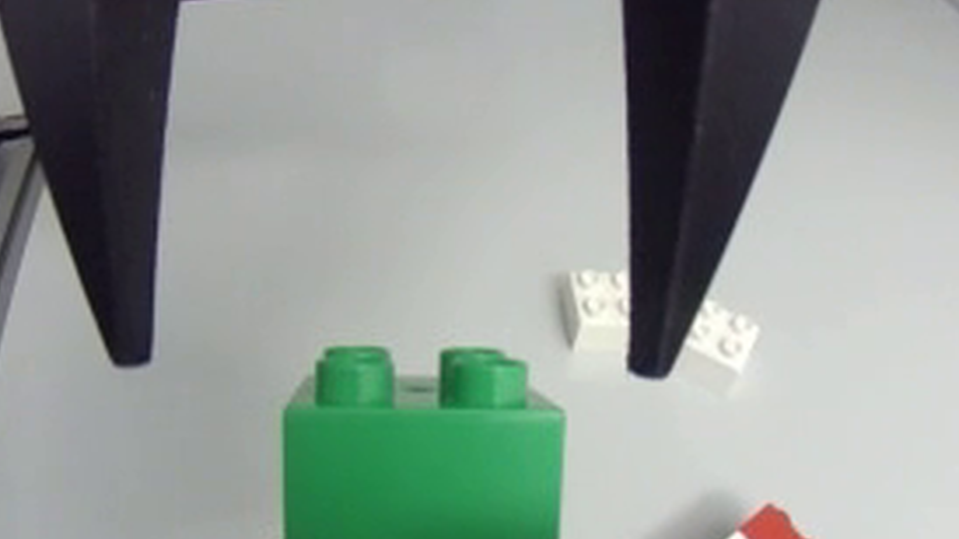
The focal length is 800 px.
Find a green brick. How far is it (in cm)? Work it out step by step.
Location: (421, 453)
Endpoints: (285, 458), (561, 458)
Size in pixels = 561 − 285 = 276 px
Real size ≈ 3.2 cm
Distance from the camera = focal length × real size ÷ size in pixels = 800 × 3.2 ÷ 276 = 9.3 cm
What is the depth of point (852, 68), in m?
0.552
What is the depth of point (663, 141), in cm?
10.2
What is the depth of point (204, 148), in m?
0.425
